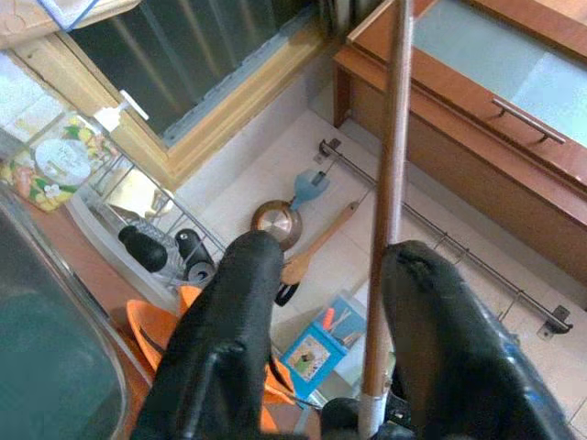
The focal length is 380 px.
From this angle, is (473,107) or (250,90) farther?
(250,90)

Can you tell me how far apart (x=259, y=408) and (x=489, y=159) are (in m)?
0.800

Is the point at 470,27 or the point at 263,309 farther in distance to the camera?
the point at 470,27

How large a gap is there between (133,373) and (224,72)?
30.16 inches

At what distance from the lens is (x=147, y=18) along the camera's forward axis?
66.6 cm

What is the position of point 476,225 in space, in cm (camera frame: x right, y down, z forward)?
(46.5, 1.0, 94.8)

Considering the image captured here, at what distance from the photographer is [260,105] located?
0.970 metres

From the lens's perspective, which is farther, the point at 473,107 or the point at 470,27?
the point at 470,27

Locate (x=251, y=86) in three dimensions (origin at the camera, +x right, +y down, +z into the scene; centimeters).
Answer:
(-11.6, -35.2, 95.4)

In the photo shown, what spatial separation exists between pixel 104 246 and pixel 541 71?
3.135 ft

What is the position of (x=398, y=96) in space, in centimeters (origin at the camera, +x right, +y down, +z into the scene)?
(3.0, -3.6, 10.6)

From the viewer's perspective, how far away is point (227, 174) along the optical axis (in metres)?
1.033

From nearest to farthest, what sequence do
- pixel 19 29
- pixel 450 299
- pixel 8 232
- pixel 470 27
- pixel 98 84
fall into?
pixel 450 299 < pixel 8 232 < pixel 19 29 < pixel 98 84 < pixel 470 27

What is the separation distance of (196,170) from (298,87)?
37.1 cm

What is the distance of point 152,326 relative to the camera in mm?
420

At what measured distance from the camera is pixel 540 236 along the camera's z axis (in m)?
0.836

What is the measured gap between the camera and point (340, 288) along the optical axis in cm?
95.6

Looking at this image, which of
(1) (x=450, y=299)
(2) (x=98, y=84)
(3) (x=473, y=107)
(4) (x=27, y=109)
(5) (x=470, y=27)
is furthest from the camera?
(5) (x=470, y=27)

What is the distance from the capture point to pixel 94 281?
1.389ft

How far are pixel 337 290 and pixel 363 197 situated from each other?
26.2cm

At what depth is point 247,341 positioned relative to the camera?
63 millimetres

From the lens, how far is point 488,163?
74.6cm

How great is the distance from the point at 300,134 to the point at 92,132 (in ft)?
2.290
